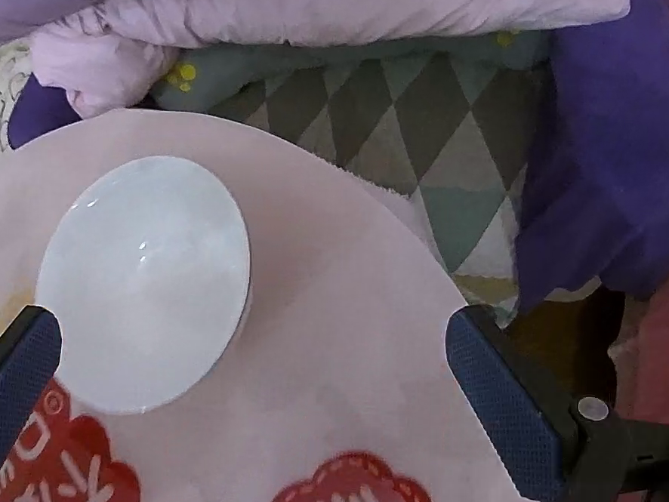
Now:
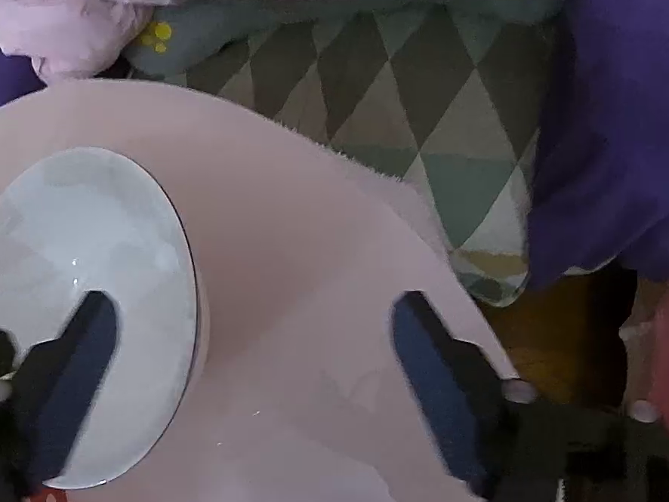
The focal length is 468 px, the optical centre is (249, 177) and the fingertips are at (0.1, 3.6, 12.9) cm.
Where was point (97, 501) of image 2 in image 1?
[140, 455]
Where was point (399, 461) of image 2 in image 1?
[396, 400]
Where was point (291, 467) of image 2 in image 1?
[309, 411]
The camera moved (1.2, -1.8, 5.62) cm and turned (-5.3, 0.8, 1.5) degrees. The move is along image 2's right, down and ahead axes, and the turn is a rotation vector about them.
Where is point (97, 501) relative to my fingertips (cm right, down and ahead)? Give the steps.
Match in image 1: (140, 455)
Lens distortion: too large to triangulate
Depth by eye ~ 16.8 cm
Right of the camera ~ -7.0 cm
Down from the camera ~ 14.9 cm
Offset = (right, down, depth) - fingertips = (-7.0, 14.9, 16.8) - (0.1, 3.6, 12.9) = (-7.1, 11.3, 3.9) cm
Would the fingertips close on that exact spot? no
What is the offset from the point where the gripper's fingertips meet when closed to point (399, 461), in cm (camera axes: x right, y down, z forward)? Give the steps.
Match in image 1: (396, 400)
Lens distortion: too large to triangulate
Depth by eye ~ 13.2 cm
Right of the camera ~ 5.1 cm
Down from the camera ~ 9.7 cm
Offset = (right, down, depth) - fingertips = (5.1, 9.7, 13.2) - (0.1, 3.6, 12.9) = (5.0, 6.1, 0.3) cm
Would the fingertips close on that exact spot? no
